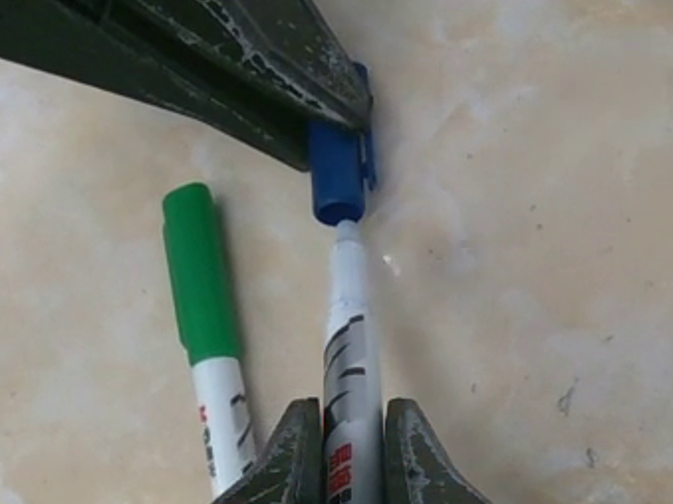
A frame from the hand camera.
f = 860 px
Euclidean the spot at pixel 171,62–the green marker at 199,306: 0.05 m
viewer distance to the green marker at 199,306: 0.19 m
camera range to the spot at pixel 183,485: 0.18 m
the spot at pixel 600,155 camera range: 0.17 m
